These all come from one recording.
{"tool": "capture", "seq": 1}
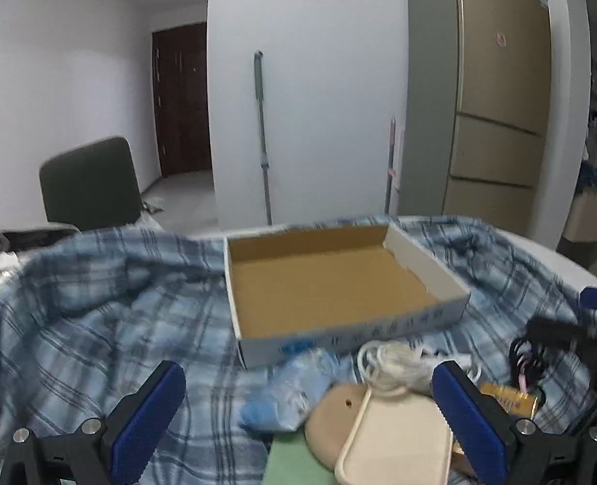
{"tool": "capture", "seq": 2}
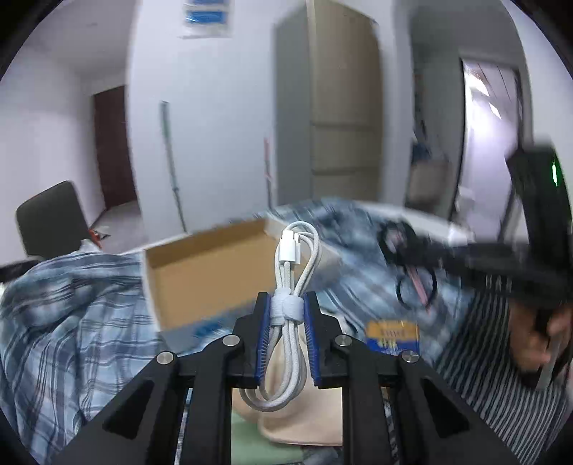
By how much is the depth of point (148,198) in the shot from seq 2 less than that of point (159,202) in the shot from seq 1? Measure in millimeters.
1888

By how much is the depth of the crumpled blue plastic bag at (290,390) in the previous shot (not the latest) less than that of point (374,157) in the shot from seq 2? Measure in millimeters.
1031

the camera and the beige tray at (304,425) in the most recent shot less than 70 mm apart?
no

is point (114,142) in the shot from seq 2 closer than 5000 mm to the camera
yes

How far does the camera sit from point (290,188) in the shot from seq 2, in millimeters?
1377

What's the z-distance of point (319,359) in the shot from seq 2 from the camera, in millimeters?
73

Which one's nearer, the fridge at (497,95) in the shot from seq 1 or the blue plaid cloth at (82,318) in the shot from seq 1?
blue plaid cloth

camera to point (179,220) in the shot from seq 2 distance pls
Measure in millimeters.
1312

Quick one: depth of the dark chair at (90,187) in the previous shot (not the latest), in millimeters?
806

